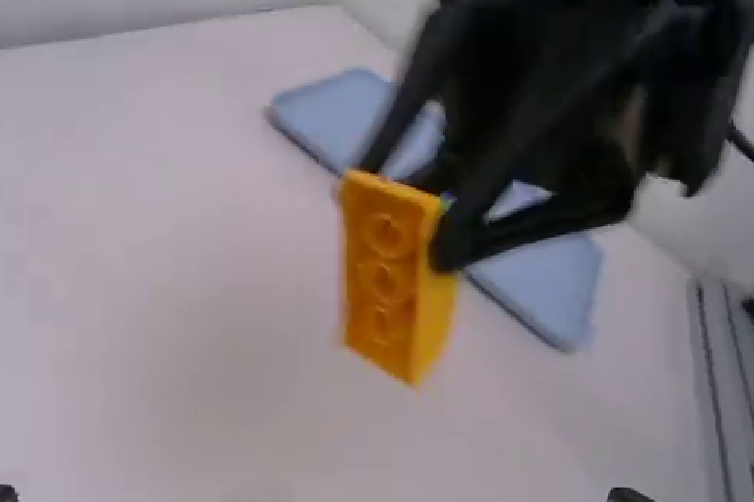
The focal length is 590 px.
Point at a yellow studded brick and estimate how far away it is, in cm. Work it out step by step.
Pixel: (389, 278)
Opposite edges: (396, 182), (403, 381)
Apparent size = sqrt((403 - 396)**2 + (381 - 182)**2) = 199 px
Physical size ~ 6.3 cm
Distance from the camera = focal length * physical size / apparent size = 590 * 6.3 / 199 = 18.7 cm
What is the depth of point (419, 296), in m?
0.173
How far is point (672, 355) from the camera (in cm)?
66.2
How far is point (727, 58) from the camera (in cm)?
16.3
